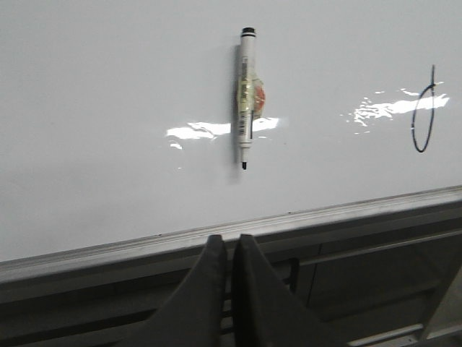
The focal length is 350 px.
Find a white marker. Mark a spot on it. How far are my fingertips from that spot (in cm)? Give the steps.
Where the fingertips would meet: at (230, 260), depth ≈ 11.6 cm
White marker: at (246, 90), depth ≈ 34.4 cm
Ahead = object depth - fingertip depth = 34.4 - 11.6 = 22.8 cm
Right of the fingertips ≈ 1.5 cm
Down from the fingertips ≈ -9.9 cm
Total distance = √(ahead² + right² + down²) = √(22.8² + 1.5² + (-9.9)²) = 24.9 cm
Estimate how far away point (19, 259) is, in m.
0.32
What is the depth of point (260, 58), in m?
0.37
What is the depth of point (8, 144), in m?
0.32
